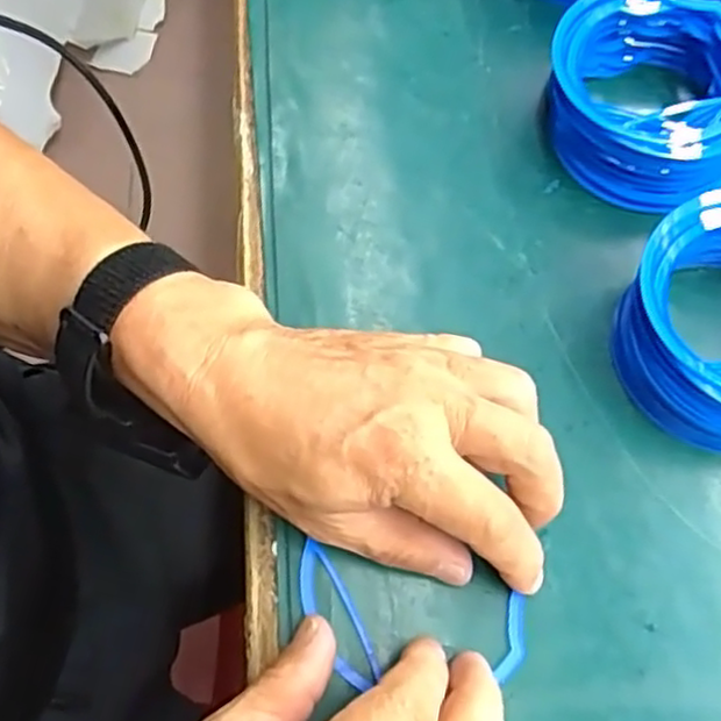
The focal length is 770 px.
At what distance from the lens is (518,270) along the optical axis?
0.363 meters

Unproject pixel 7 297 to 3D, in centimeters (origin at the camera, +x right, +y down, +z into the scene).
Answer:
(-14.6, -2.6, 30.9)

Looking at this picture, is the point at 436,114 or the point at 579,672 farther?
the point at 436,114

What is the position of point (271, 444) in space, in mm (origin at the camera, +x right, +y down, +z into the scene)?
(-32, 30, 272)

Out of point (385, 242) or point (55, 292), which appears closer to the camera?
point (55, 292)

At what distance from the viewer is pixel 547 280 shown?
36.6cm

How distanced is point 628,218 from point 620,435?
0.363ft

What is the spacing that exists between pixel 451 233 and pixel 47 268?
0.182 meters

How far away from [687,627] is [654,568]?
25 mm

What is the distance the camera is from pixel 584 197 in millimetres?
385

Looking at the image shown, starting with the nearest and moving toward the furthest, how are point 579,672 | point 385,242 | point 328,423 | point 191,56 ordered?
point 328,423 < point 579,672 < point 385,242 < point 191,56

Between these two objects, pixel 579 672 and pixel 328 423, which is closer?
pixel 328 423

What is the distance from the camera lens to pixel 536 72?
410 millimetres

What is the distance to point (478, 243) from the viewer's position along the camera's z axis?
36.8cm

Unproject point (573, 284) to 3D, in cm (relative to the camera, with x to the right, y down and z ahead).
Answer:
(9.8, -3.5, 36.7)

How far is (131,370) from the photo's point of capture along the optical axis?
28.6 centimetres

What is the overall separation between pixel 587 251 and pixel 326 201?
12.6 cm

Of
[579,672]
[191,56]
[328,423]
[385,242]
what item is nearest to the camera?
[328,423]

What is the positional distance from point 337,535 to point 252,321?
8.9cm

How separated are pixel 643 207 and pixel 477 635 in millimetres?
217

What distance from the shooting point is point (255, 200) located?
0.376 meters

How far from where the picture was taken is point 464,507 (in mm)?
270

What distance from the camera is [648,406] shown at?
0.339m
